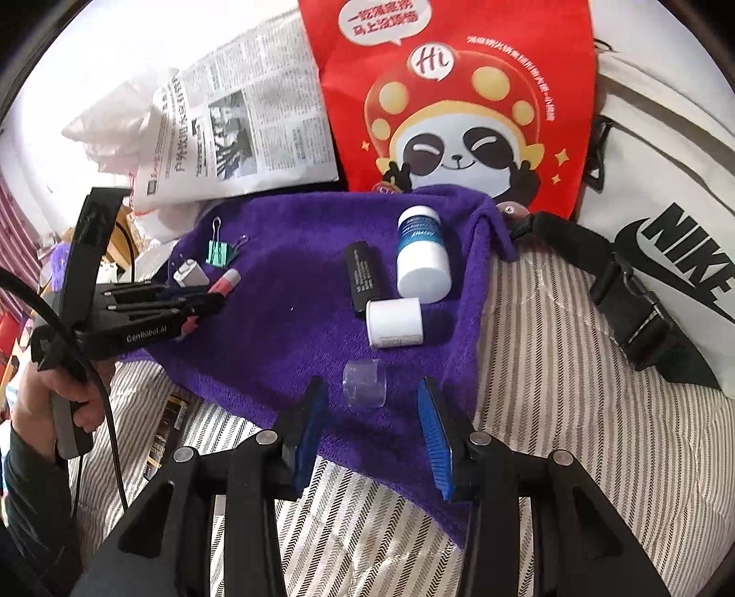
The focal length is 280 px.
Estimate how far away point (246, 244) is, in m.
0.290
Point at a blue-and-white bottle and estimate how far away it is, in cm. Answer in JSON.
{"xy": [421, 252], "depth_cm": 17.7}
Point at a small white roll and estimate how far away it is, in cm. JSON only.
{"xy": [394, 322], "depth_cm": 15.8}
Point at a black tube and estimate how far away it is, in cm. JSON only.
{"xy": [363, 274], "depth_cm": 20.7}
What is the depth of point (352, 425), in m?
0.150
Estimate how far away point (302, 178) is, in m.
0.263
